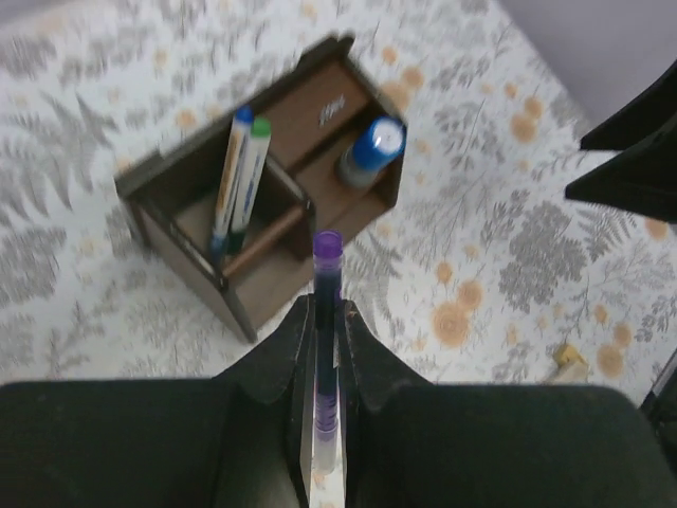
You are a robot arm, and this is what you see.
Checking: how far is the point at <410, 224> from the dark brown wooden desk organiser at <190, 254>?
About 26.7 cm, straight-line.
Checking: how far is the point at <621, 86> from the point at <163, 22>?
About 57.5 cm, straight-line.
Checking: how far is the point at <246, 196> from the point at <128, 109>?
About 19.5 cm, straight-line.
Checking: how far is the point at <297, 17> from the point at <354, 300>?
About 32.1 cm, straight-line.
